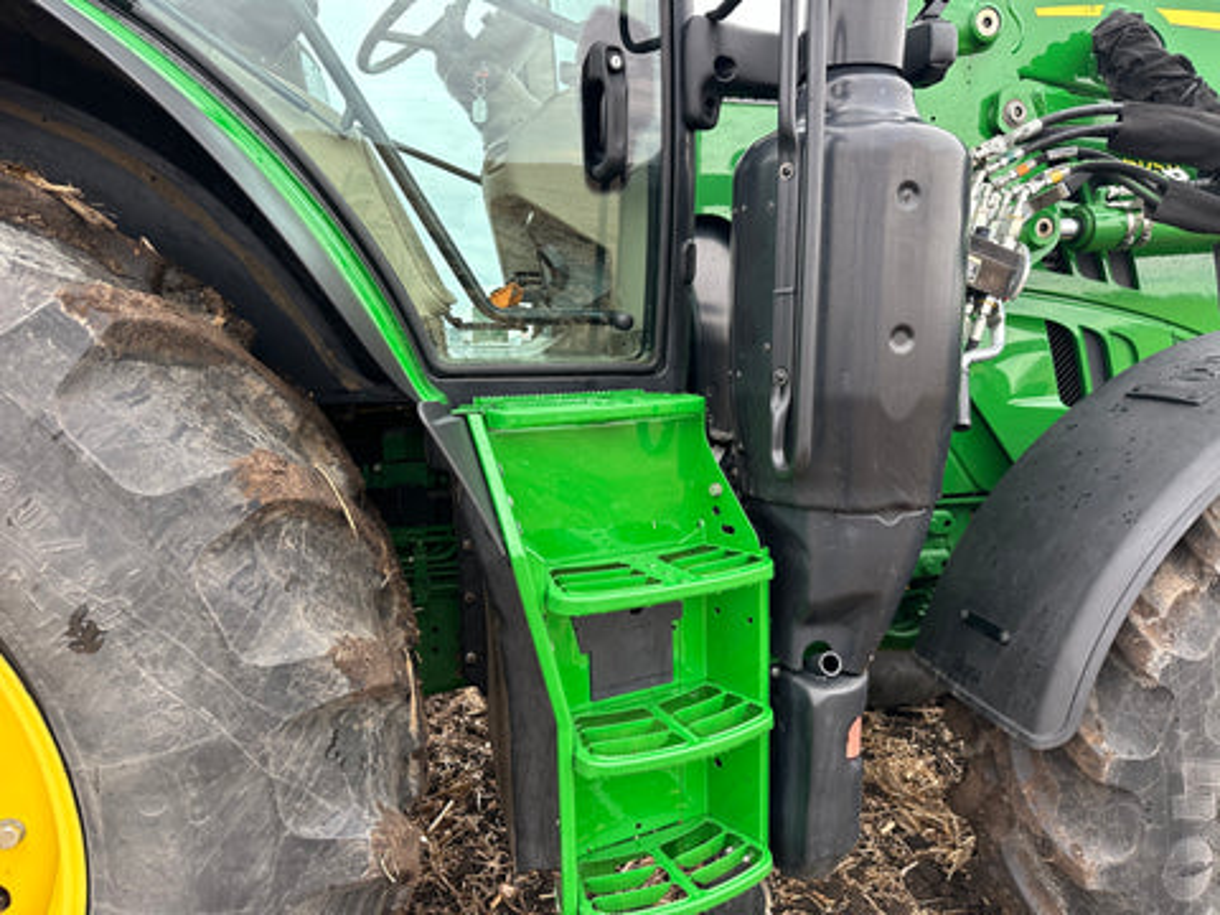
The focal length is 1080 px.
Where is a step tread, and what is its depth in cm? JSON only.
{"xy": [651, 578], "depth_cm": 187.6}
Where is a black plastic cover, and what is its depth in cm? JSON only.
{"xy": [855, 364], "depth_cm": 185.6}
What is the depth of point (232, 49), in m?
1.89
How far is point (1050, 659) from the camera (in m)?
2.02
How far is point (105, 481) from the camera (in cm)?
158.1
